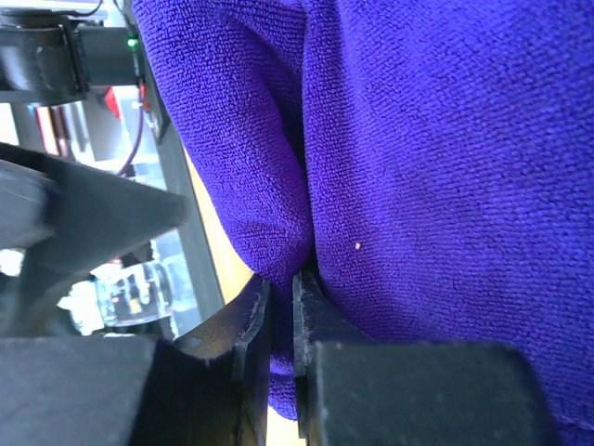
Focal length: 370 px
- the purple towel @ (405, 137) left-right relation to gripper: Right
